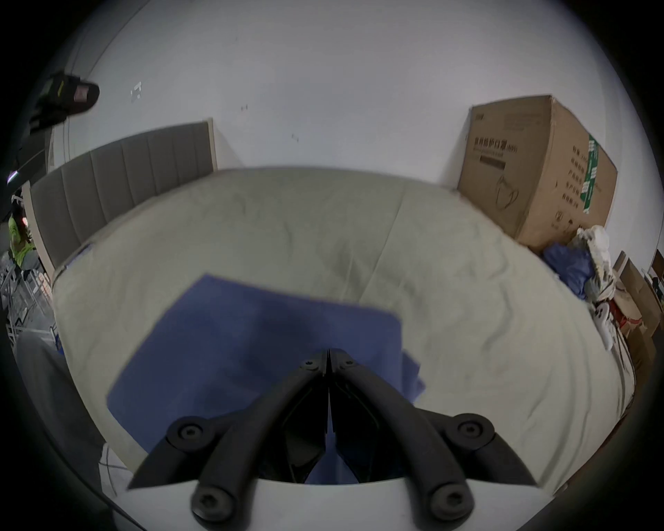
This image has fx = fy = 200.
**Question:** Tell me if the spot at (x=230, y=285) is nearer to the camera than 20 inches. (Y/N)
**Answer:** Y

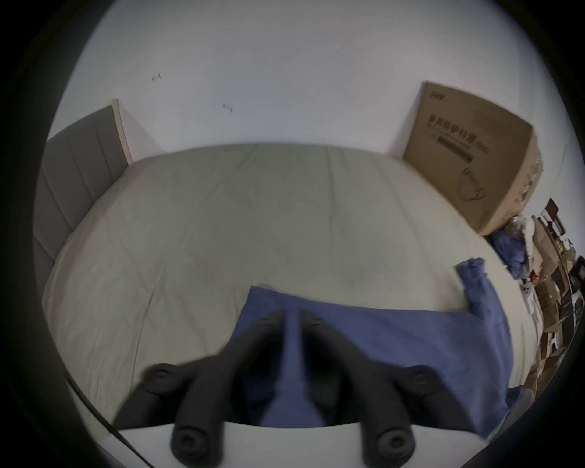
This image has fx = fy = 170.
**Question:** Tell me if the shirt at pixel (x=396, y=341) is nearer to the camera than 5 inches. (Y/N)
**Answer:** N

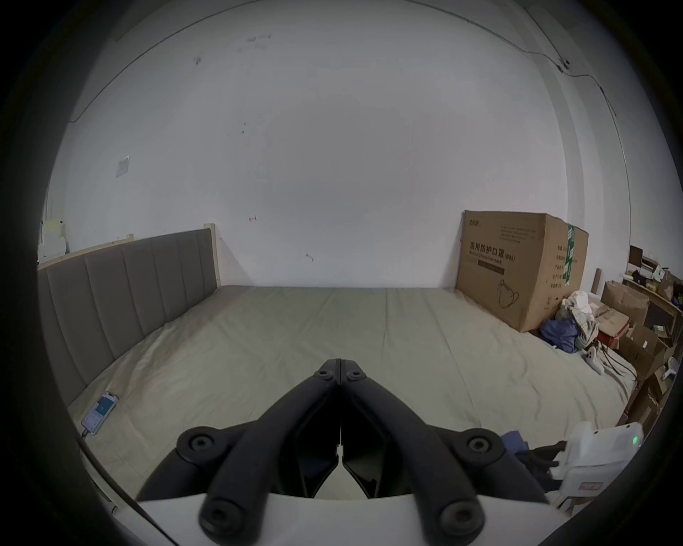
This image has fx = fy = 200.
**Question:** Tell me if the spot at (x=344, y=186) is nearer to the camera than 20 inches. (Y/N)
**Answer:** N

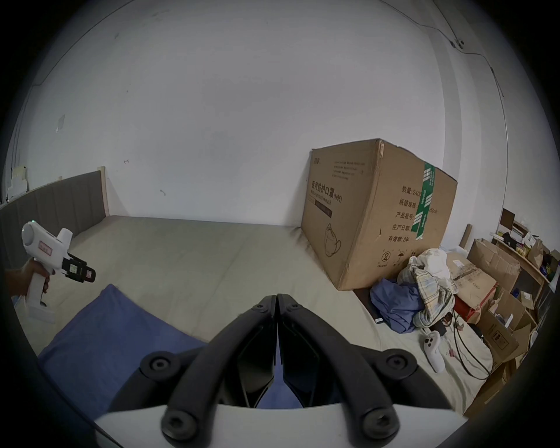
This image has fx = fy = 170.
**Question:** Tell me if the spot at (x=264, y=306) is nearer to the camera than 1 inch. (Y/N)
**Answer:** N

